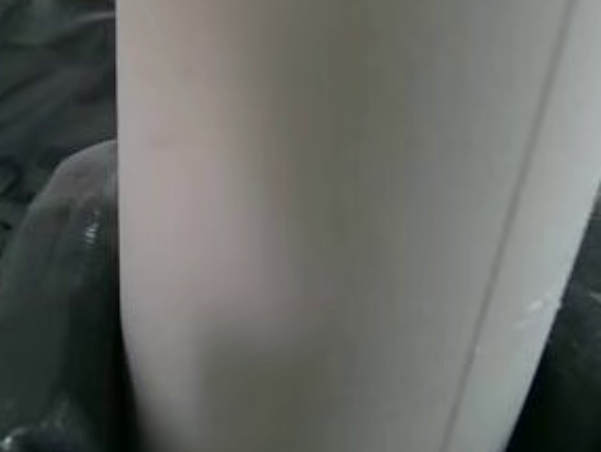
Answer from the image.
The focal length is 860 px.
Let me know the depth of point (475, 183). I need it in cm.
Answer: 5.4
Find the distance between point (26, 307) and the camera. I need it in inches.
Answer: 2.4
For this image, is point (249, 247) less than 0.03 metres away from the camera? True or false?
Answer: false
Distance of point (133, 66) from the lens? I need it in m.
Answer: 0.054
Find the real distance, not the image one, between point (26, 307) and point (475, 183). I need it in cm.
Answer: 3.2
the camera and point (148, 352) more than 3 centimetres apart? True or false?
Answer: true
